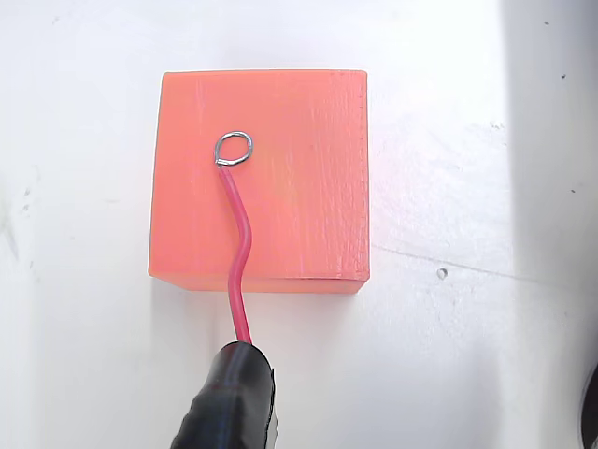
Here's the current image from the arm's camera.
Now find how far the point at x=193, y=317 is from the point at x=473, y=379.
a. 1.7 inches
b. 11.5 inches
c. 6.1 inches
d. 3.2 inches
d
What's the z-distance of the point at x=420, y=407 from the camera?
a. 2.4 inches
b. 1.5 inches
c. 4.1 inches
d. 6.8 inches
d
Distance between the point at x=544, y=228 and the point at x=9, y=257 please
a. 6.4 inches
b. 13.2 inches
a
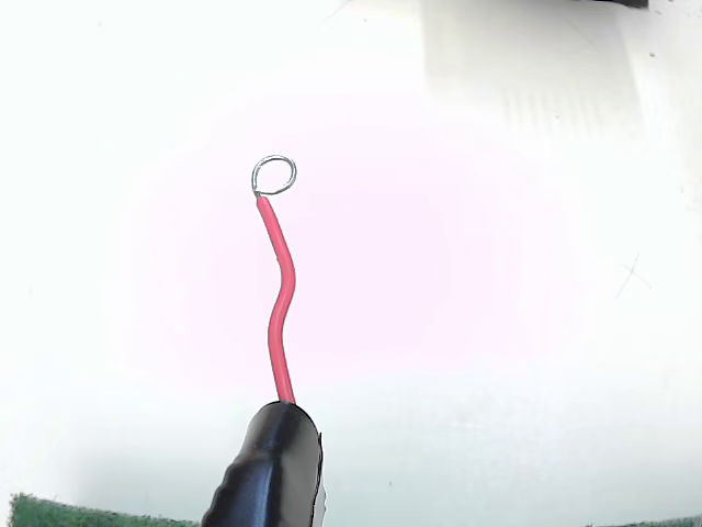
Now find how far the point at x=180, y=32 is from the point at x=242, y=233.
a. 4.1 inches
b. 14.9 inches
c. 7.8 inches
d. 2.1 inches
a
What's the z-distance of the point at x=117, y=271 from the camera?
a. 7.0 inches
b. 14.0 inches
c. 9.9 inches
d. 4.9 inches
c
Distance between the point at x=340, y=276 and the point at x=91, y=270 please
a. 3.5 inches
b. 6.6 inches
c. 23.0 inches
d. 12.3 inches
a
